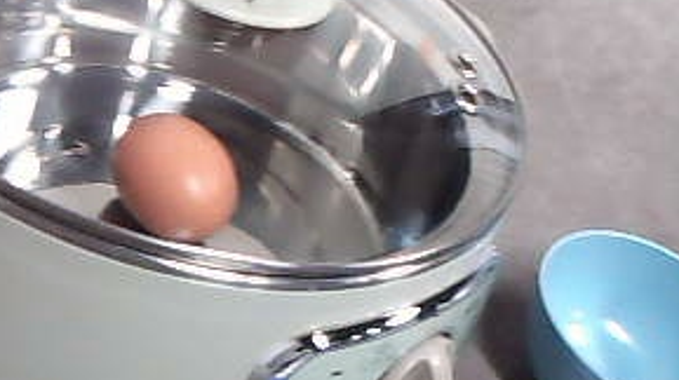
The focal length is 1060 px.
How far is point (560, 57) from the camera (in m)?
0.761
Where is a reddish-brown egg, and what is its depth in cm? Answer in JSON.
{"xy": [177, 174], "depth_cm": 39.0}
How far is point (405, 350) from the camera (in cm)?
35.0
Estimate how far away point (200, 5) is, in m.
0.335
